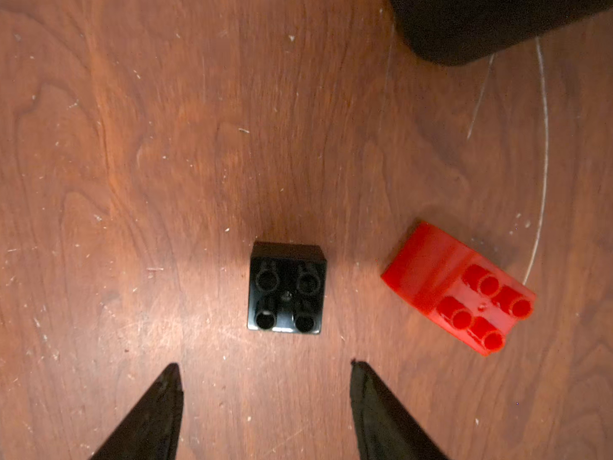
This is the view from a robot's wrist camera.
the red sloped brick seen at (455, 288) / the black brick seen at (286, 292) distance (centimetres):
7.1
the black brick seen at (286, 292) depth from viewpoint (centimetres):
12.0
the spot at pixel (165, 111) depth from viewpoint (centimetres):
11.7
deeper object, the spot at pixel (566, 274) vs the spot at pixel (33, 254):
spot at pixel (566, 274)
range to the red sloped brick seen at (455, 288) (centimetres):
12.9
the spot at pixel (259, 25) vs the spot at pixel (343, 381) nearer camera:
spot at pixel (259, 25)
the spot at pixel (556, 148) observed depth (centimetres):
14.0
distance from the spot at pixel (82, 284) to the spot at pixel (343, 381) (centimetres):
14.2
